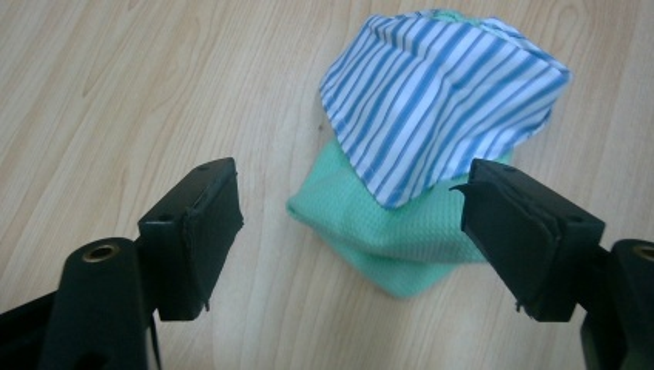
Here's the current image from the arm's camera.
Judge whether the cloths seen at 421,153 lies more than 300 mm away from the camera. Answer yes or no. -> no
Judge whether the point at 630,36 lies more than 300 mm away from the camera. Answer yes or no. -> no
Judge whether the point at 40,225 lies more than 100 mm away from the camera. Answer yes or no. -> yes
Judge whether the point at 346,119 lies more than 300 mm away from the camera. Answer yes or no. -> no
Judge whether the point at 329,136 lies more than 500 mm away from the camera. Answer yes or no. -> no
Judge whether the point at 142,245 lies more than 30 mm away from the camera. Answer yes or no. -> yes
